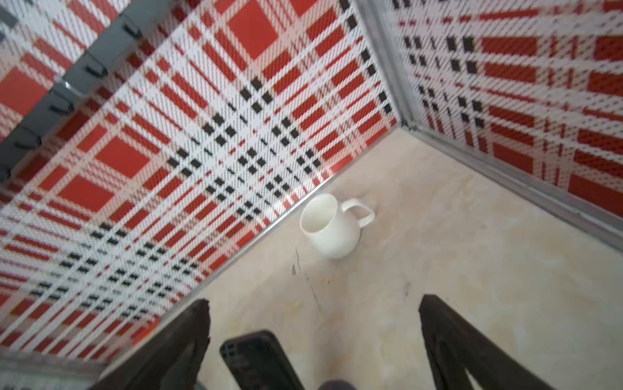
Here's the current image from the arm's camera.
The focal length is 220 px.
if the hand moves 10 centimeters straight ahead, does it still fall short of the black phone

no

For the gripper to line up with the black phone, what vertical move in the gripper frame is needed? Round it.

down: 15 centimeters

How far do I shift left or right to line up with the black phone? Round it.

left: 6 centimeters

